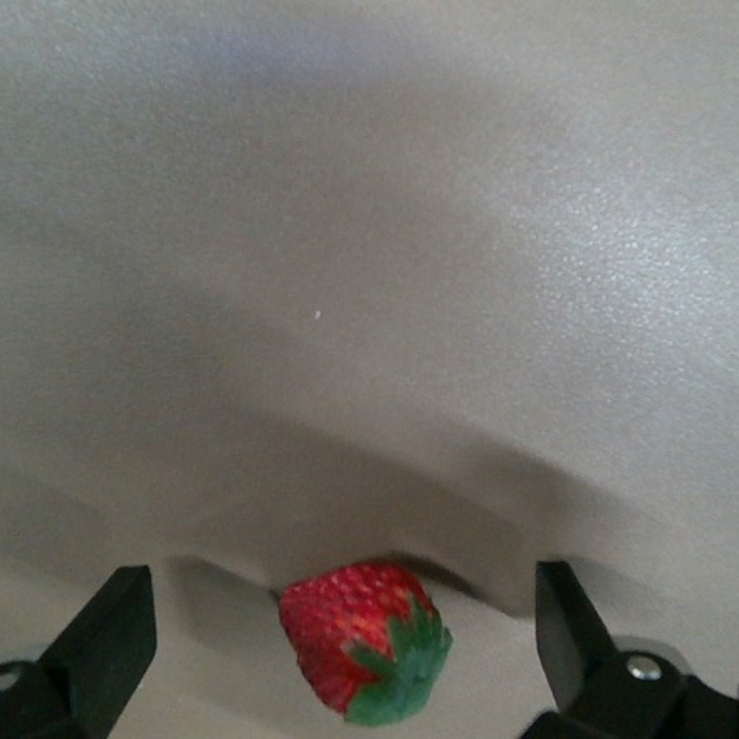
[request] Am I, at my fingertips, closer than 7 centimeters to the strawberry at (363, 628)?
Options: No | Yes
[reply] Yes
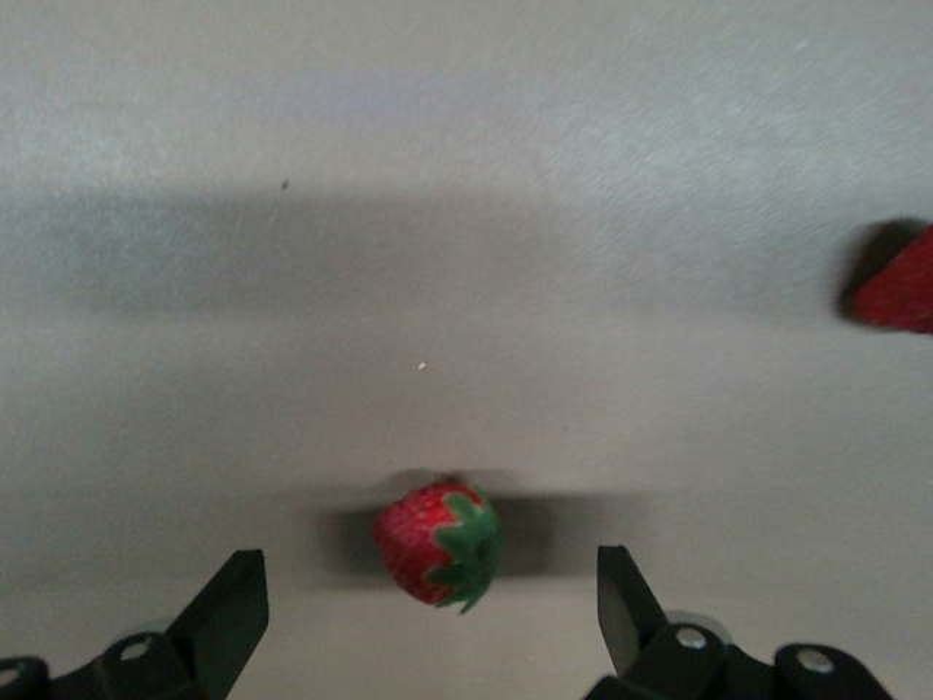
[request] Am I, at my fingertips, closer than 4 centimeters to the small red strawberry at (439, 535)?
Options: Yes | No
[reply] Yes
